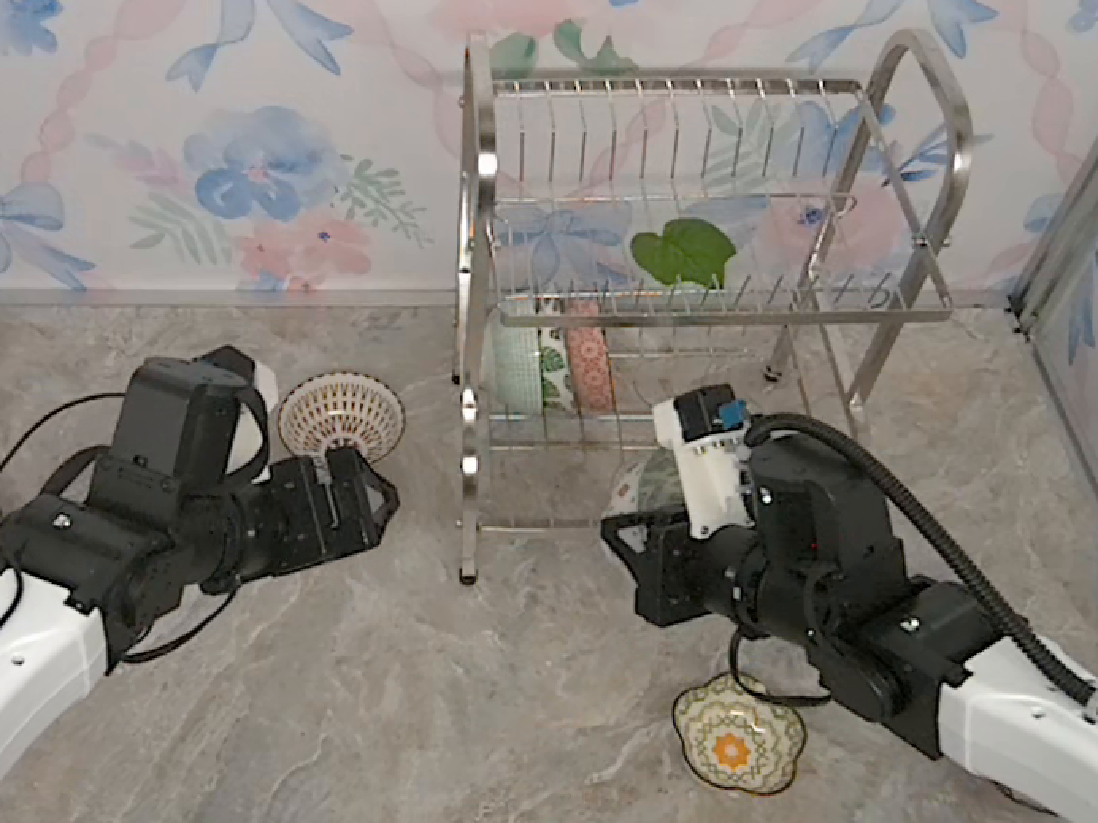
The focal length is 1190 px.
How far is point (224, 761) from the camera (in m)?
0.917
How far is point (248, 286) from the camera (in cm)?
126.3
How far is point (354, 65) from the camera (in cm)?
106.7
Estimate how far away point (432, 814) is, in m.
0.893
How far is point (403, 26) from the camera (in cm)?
103.6
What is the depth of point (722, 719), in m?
0.934
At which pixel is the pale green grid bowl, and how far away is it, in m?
(511, 348), 1.018 m
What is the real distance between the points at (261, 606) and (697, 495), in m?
0.414
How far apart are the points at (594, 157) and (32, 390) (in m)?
0.591
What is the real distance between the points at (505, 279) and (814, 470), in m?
0.645
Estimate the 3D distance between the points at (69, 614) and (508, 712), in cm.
49.8
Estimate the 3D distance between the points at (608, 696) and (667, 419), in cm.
30.1
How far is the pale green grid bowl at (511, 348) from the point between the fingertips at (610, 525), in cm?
23.2
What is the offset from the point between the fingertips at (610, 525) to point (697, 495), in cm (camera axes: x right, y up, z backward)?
3.8, 2.7, 9.6
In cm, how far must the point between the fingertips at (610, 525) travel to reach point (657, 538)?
11.0
